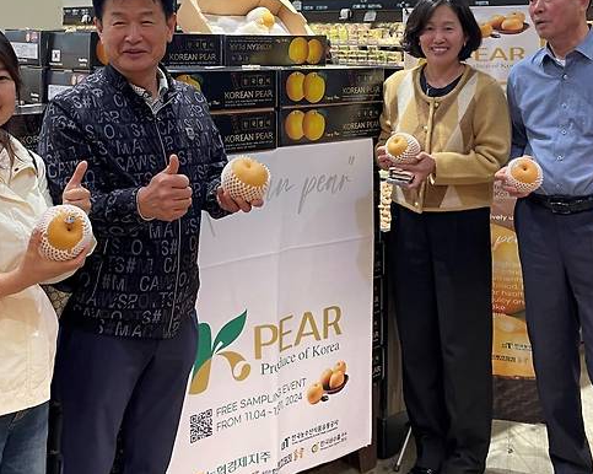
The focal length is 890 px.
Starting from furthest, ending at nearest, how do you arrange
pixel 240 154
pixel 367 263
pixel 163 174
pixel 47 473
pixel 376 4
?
pixel 376 4, pixel 367 263, pixel 240 154, pixel 47 473, pixel 163 174

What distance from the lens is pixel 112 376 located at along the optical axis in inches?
81.9

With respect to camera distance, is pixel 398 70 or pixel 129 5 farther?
pixel 398 70

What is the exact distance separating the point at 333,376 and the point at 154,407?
3.66 ft

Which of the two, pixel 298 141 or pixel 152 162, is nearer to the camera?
pixel 152 162

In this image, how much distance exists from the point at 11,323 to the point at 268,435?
1428 millimetres

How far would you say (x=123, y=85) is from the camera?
2.03 m

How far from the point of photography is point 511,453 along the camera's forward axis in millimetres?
3636

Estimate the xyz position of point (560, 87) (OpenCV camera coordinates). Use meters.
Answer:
(0.85, -0.48, 2.88)

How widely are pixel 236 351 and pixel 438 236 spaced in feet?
2.60

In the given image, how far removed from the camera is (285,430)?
121 inches

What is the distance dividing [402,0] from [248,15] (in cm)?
801

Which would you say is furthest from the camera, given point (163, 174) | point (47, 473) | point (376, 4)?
point (376, 4)

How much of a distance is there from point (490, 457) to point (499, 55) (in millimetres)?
1699

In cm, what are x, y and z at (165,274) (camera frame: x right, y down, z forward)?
(-31, 9, 208)

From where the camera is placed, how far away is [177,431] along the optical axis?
2.44 meters

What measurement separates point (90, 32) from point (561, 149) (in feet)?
4.90

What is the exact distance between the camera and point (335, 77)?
3.04 m

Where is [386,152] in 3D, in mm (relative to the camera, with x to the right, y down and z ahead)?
(286, -268, 2847)

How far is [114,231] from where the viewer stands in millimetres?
1966

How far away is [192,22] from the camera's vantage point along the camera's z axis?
3.11 metres

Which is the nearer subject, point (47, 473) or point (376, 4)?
point (47, 473)

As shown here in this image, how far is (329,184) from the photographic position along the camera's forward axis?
3.05m
